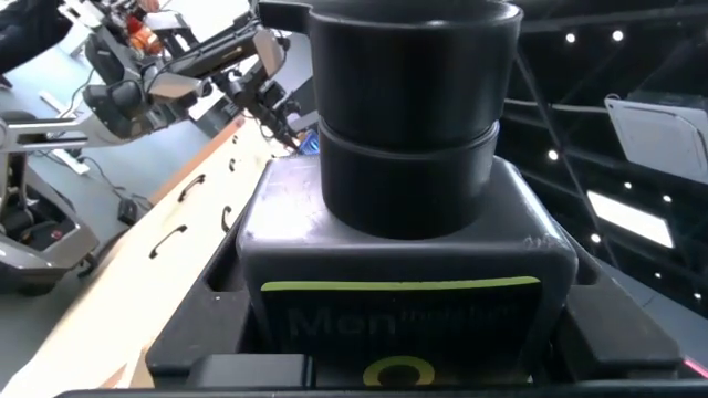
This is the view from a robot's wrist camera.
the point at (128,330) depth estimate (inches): 27.1
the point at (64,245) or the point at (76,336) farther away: point at (64,245)
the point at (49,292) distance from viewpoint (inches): 49.0
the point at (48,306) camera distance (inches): 49.7
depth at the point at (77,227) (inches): 45.5
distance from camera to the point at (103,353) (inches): 26.9
